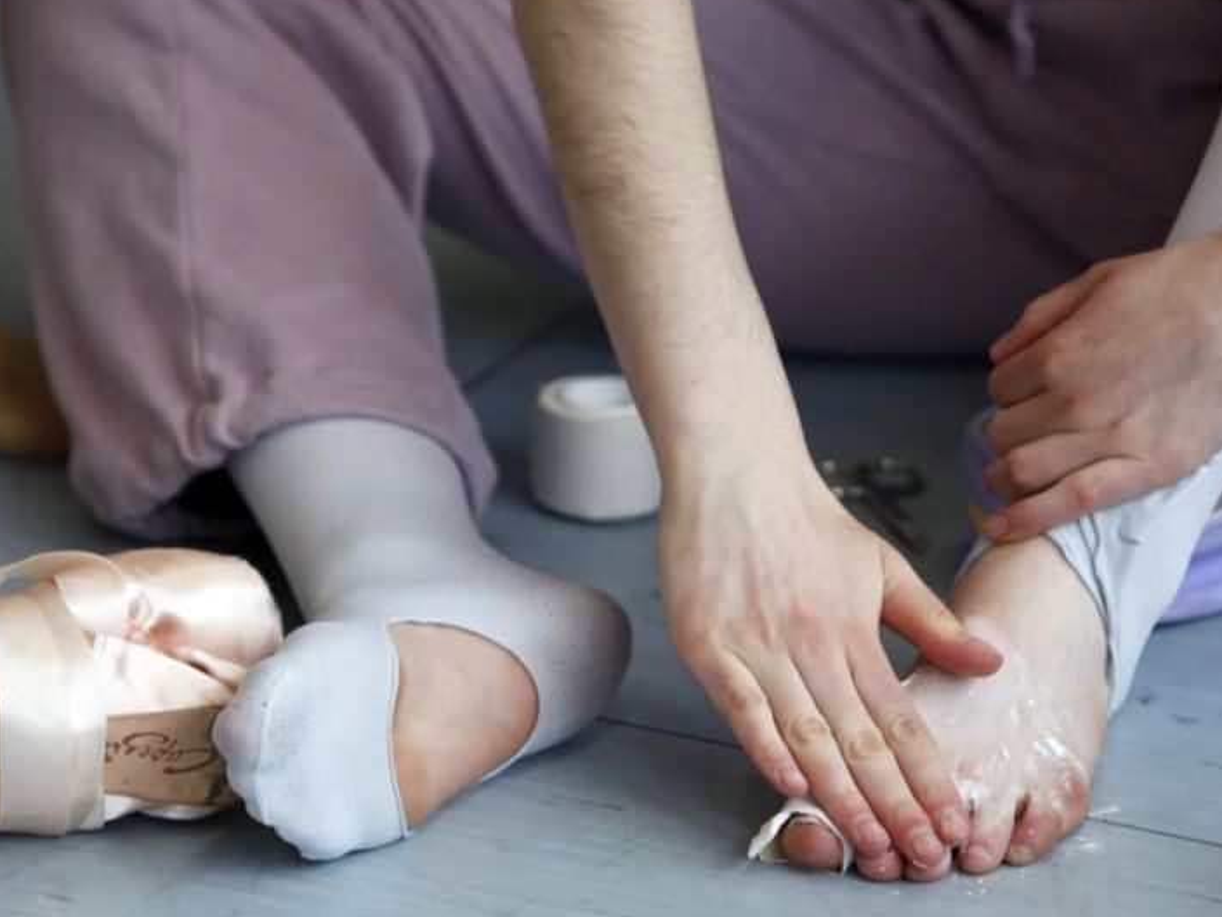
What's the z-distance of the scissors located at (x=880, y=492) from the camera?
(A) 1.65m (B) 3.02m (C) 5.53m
A
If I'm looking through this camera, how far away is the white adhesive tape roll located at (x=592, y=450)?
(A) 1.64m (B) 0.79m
A
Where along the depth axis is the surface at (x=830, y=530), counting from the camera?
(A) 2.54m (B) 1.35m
B
